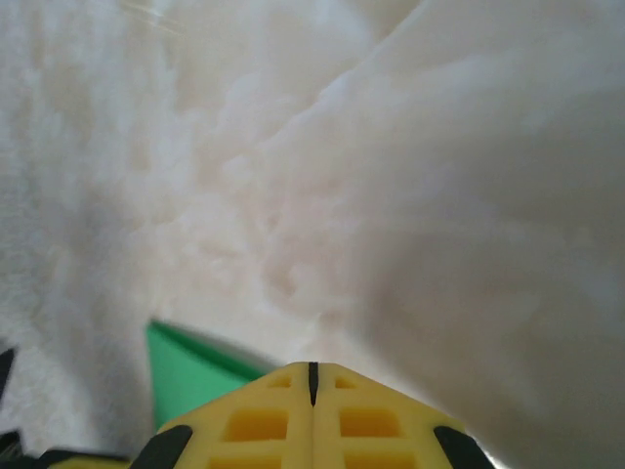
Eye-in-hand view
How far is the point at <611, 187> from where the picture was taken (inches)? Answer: approx. 2.7 inches
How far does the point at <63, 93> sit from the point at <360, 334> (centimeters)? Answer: approx. 22.8 centimeters
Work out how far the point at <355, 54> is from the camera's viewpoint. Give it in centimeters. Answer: approx. 9.8 centimeters
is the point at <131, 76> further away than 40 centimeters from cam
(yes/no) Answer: no
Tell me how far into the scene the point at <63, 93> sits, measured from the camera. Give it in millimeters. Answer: approx. 224 millimeters
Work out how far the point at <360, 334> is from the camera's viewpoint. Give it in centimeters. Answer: approx. 10.5 centimeters
